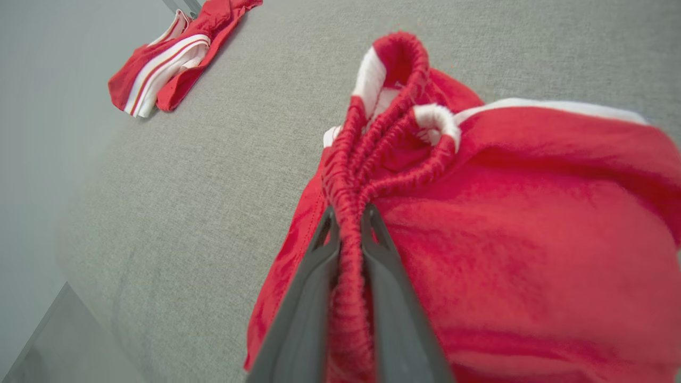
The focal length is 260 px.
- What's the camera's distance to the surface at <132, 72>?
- 31.8 centimetres
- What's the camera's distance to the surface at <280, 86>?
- 26.3 centimetres
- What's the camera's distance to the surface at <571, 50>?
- 16.9 centimetres
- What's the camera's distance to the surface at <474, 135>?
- 12.5 centimetres
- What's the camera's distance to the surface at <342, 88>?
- 22.7 centimetres
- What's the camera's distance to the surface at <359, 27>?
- 26.6 centimetres
